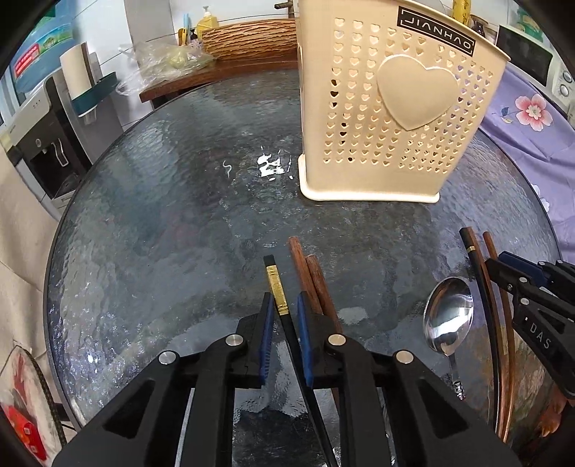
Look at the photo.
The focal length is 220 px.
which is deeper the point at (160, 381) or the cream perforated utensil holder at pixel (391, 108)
the cream perforated utensil holder at pixel (391, 108)
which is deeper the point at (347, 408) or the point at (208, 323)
the point at (208, 323)
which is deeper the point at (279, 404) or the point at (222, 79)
the point at (222, 79)
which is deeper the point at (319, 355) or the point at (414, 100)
the point at (414, 100)
